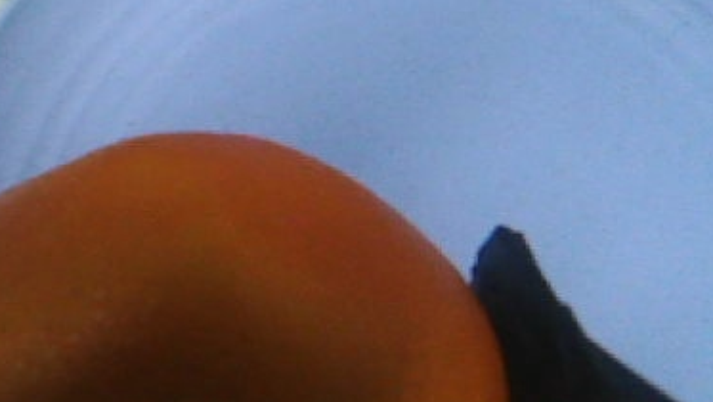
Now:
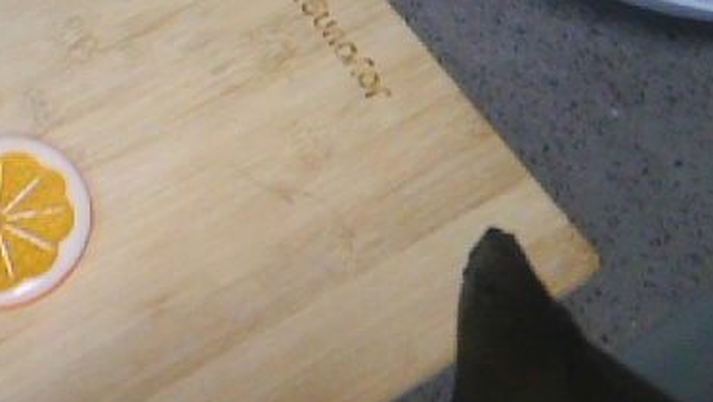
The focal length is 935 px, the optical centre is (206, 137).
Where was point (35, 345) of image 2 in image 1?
out of view
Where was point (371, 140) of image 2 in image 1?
out of view
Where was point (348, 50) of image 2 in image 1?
out of view
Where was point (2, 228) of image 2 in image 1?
out of view
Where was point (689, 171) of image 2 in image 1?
out of view
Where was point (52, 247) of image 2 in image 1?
out of view
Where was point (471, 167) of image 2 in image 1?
out of view
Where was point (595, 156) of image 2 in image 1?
out of view
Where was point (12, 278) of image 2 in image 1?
out of view
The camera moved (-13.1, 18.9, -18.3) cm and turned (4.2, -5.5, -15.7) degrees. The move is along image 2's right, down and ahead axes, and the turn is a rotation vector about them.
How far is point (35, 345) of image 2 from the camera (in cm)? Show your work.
Match in image 1: out of view, so can't triangulate
Estimated depth ≈ 28.3 cm
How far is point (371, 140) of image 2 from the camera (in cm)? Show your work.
Match in image 1: out of view, so can't triangulate
Estimated depth ≈ 31.5 cm
